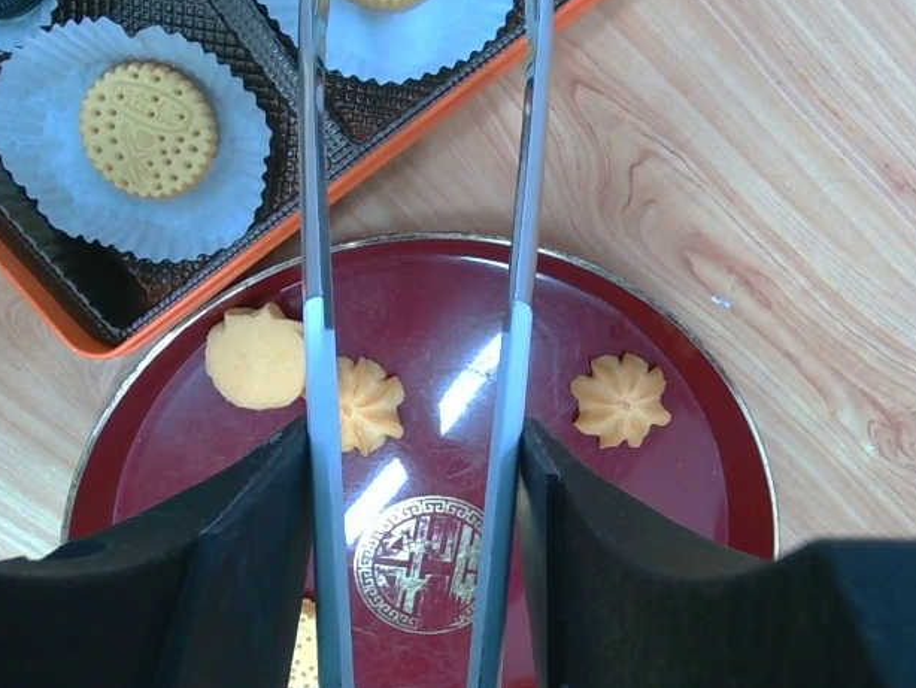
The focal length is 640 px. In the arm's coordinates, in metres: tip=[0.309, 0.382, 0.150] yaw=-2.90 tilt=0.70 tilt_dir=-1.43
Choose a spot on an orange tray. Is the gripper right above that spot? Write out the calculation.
Orange tray: pixel (108, 297)
Where the gripper would land: (405, 342)
Error right in the image ≈ -0.106 m
Error up in the image ≈ 0.023 m
Image right, in the arm's axes = (cos(yaw), sin(yaw)) = (cos(-2.90), sin(-2.90)) = (-0.971, -0.239)
Image up, in the arm's axes = (-sin(yaw), cos(yaw)) = (0.239, -0.971)
Move = error right × image right + error up × image up = -0.106 × (-0.971, -0.239) + 0.023 × (0.239, -0.971) = (0.108, 0.003) m
Goal = tip + move = (0.309, 0.382) + (0.108, 0.003) = (0.417, 0.385) m
Distance to move = √(0.108² + 0.003²) = 0.108 m
Lined up (within 0.02 m)? 0.108 ≥ 0.02, so no
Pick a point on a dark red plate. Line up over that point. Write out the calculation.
Dark red plate: pixel (419, 285)
Where the gripper would land: (405, 342)
Error right in the image ≈ 0.006 m
Error up in the image ≈ 0.024 m
Image right, in the arm's axes = (cos(yaw), sin(yaw)) = (cos(-2.90), sin(-2.90)) = (-0.971, -0.239)
Image up, in the arm's axes = (-sin(yaw), cos(yaw)) = (0.239, -0.971)
Move = error right × image right + error up × image up = 0.006 × (-0.971, -0.239) + 0.024 × (0.239, -0.971) = (0.000, -0.025) m
Goal = tip + move = (0.309, 0.382) + (0.000, -0.025) = (0.309, 0.357) m
Distance to move = √(0.000² + (-0.025)²) = 0.025 m
Lined up already (within 0.02 m)? 0.025 ≥ 0.02, so no
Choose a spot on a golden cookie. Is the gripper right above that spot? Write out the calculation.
Golden cookie: pixel (148, 121)
Where the gripper would land: (405, 342)
Error right in the image ≈ -0.092 m
Error up in the image ≈ 0.086 m
Image right, in the arm's axes = (cos(yaw), sin(yaw)) = (cos(-2.90), sin(-2.90)) = (-0.971, -0.239)
Image up, in the arm's axes = (-sin(yaw), cos(yaw)) = (0.239, -0.971)
Move = error right × image right + error up × image up = -0.092 × (-0.971, -0.239) + 0.086 × (0.239, -0.971) = (0.110, -0.062) m
Goal = tip + move = (0.309, 0.382) + (0.110, -0.062) = (0.419, 0.320) m
Distance to move = √(0.110² + (-0.062)²) = 0.126 m
Lined up (within 0.02 m)? 0.126 ≥ 0.02, so no
